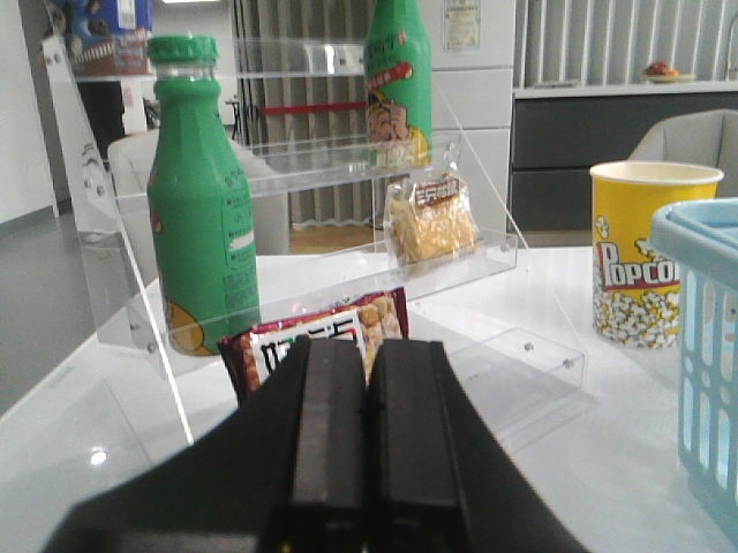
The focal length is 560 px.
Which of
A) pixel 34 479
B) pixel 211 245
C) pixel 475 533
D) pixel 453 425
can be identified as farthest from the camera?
pixel 34 479

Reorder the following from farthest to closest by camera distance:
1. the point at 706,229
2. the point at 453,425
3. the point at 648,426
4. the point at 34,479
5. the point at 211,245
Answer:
the point at 648,426, the point at 34,479, the point at 211,245, the point at 706,229, the point at 453,425

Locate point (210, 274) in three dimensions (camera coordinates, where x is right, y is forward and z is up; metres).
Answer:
(-0.105, 0.371, -0.016)

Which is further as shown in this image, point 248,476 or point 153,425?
point 153,425

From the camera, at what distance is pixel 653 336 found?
22.92 inches

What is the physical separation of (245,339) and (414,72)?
0.304 m

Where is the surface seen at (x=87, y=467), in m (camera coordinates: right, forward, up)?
(-0.218, 0.439, -0.166)

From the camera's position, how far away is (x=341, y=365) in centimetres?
10.4

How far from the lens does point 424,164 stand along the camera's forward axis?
55.9 cm

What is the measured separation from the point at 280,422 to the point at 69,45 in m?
0.450

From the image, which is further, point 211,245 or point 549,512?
point 211,245

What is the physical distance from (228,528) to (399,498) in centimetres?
2.1

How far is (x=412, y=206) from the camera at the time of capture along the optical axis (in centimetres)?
49.5

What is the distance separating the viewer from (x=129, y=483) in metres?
0.069

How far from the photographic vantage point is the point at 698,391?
36.5 centimetres

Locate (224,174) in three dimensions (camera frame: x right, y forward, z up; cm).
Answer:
(-9.4, 36.4, 4.9)

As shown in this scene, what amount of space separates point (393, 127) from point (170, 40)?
246 mm

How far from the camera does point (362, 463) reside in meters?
0.080

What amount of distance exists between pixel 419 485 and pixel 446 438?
0.012 m

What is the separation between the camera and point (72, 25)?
0.430 meters

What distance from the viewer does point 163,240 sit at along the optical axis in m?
0.370

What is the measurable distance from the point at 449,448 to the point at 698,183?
0.538m

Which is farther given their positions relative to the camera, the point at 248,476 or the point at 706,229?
the point at 706,229
